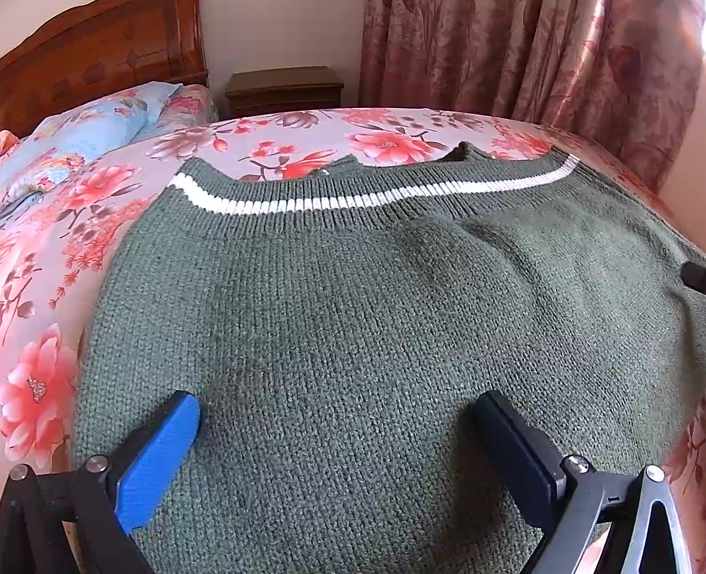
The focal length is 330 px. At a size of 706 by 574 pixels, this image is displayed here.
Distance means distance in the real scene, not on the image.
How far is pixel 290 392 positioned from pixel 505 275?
0.114m

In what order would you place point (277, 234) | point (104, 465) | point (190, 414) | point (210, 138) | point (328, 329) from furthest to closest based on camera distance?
point (210, 138) > point (277, 234) > point (328, 329) > point (190, 414) > point (104, 465)

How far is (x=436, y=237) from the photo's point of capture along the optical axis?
6.54 inches

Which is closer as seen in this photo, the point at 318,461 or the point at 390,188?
the point at 318,461

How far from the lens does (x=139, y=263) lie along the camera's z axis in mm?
127

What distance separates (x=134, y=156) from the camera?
26.6cm

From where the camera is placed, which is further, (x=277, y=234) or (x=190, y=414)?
(x=277, y=234)

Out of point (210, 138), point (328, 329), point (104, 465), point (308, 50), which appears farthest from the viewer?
point (308, 50)

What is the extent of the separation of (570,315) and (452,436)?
0.298 feet

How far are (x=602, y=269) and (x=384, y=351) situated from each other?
15.7cm

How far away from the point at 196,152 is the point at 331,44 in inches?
55.86

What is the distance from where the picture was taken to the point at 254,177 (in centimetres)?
23.6

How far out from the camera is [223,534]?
0.252ft

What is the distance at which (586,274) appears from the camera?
0.159 metres

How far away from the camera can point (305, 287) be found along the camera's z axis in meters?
0.145

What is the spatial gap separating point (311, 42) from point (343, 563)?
169.6 centimetres

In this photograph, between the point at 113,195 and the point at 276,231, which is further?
the point at 113,195

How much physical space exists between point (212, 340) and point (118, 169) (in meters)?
0.262

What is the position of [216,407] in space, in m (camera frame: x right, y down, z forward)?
(-0.050, 0.044, 0.106)

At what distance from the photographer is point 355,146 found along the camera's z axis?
280 mm

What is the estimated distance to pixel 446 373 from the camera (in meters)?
0.119

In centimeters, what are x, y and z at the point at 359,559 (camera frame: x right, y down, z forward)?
(0.3, 8.4, 7.5)

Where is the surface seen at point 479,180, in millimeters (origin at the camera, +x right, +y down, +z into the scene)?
(88, -74, 205)
